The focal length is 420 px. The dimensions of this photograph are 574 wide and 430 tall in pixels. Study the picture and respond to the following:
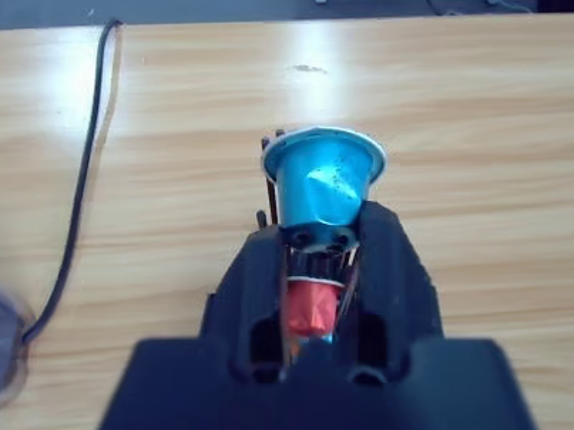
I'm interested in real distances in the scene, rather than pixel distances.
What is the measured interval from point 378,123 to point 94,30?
13.19 inches

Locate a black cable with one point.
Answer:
(89, 153)

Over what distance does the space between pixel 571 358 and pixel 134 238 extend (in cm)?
38.2

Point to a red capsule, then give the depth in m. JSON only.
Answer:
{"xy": [309, 306], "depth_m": 0.196}

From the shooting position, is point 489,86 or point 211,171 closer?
point 211,171

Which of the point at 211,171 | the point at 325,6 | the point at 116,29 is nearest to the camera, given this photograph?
the point at 211,171

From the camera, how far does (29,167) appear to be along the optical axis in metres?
0.418

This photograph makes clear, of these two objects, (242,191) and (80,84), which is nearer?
(242,191)

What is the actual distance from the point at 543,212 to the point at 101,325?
403 mm

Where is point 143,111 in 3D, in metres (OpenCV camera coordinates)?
(-0.145, -0.104, 0.449)

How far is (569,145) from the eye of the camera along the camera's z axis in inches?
16.61

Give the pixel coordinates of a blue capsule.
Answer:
[326, 174]

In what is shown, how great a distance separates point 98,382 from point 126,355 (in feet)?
0.085

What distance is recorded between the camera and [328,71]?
0.475m

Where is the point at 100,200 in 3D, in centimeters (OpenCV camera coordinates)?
(-16.9, -1.3, 40.0)

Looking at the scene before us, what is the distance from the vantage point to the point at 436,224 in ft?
1.255

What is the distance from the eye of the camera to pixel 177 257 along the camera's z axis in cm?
37.2

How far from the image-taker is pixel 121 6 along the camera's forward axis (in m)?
1.716

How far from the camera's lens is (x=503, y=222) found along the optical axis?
381 millimetres

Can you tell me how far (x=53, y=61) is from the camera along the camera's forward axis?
0.483m
